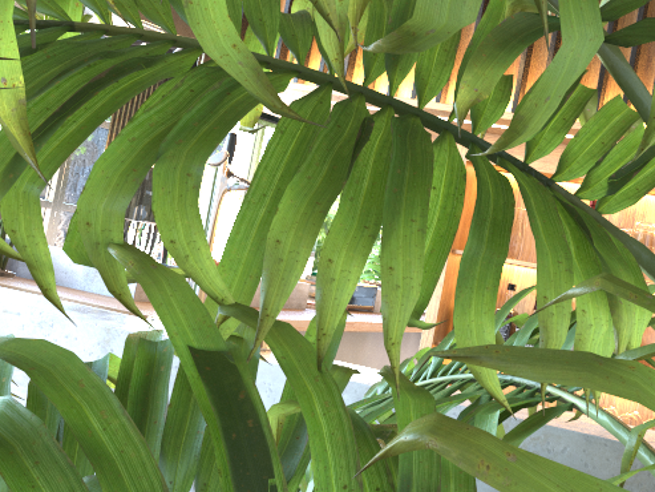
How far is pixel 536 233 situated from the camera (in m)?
1.01

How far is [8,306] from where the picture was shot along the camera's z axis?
10.5ft

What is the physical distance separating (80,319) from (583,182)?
208cm

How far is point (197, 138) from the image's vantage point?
0.99 meters

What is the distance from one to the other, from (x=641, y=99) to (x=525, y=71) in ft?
10.6

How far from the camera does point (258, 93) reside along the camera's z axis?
3.03 ft

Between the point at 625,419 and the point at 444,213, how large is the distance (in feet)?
11.8

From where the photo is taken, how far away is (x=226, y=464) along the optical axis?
2.82 feet

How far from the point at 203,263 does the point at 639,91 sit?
0.40m

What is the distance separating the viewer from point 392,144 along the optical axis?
1013 mm

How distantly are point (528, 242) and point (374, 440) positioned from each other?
3.91 meters

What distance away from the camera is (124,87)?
1.07 m

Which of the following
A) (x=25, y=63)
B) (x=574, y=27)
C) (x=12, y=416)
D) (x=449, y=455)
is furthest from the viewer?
(x=25, y=63)

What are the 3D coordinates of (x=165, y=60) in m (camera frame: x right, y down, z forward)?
(-0.14, -0.17, 1.11)

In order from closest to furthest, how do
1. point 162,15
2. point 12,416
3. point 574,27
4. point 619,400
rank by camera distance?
point 574,27
point 12,416
point 162,15
point 619,400

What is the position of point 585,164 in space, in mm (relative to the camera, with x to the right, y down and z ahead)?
(269, -86, 1221)

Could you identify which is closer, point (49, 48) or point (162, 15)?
point (49, 48)

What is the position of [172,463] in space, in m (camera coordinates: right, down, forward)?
(-0.15, 0.22, 1.26)

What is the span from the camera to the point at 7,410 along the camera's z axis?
801 millimetres

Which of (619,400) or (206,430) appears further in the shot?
(619,400)

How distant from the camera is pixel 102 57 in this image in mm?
1086

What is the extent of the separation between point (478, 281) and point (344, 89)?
0.26 meters

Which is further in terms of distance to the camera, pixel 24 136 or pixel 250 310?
pixel 250 310
